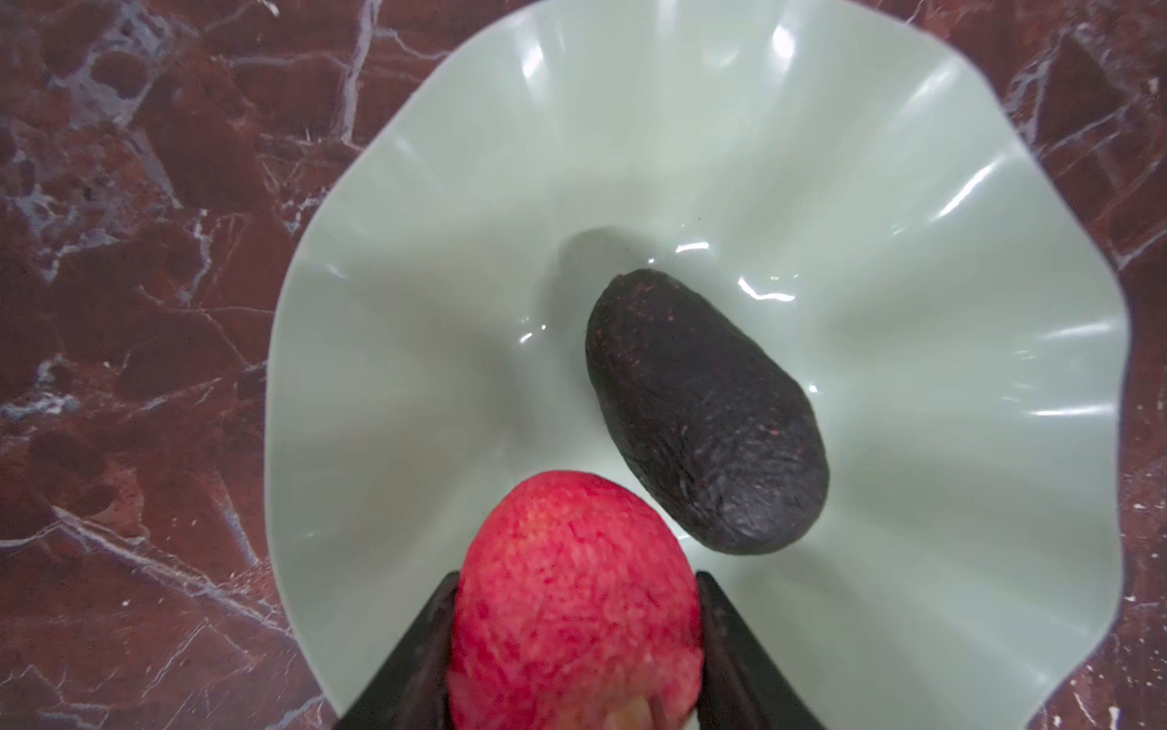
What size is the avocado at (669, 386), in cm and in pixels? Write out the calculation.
Physical size ≈ 8.6 cm
Endpoints: (592, 312), (811, 524)
Size in the image = √((811 − 592)² + (524 − 312)²) = 305 px
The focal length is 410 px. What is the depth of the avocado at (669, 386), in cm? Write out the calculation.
Distance from the camera = focal length × physical size / size in the image = 410 × 8.6 / 305 = 11.6 cm
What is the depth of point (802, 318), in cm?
16.0
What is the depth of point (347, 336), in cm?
10.7
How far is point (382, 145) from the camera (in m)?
0.097
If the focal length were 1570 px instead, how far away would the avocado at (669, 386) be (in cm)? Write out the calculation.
Distance from the camera = focal length × physical size / size in the image = 1570 × 8.6 / 305 = 44.3 cm
